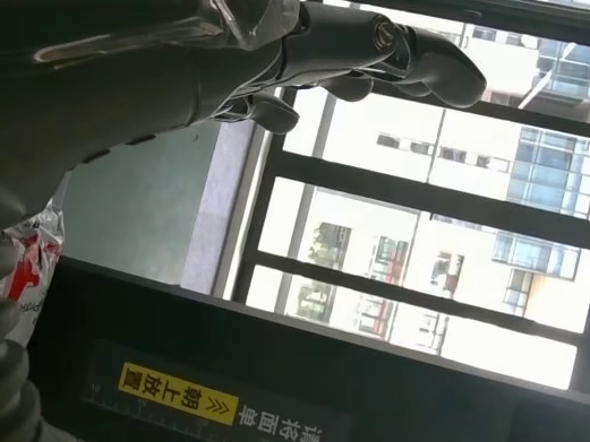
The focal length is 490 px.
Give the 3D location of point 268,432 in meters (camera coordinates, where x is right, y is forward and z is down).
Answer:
(-0.018, 0.353, 0.150)

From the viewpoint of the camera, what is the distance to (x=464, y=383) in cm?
32.2

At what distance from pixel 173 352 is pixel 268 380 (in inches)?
2.96

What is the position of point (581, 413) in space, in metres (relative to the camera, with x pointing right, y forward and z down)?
(0.186, 0.299, 0.126)

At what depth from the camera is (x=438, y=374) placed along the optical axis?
1.073 feet

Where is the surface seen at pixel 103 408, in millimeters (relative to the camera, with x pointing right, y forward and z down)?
(-141, 386, 140)

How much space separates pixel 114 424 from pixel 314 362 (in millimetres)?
158

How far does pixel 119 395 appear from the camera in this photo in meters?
0.383

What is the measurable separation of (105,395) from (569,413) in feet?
1.082

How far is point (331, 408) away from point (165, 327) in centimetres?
13.6

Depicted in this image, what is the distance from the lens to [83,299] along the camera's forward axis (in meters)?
0.397

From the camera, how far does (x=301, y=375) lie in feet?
1.151

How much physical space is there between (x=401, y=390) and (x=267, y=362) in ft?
0.318

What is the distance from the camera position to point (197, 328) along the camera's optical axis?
374 millimetres

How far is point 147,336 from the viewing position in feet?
1.254

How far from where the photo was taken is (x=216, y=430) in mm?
362

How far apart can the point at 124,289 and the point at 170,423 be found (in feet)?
0.344

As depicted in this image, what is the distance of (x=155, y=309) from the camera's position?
0.383 meters
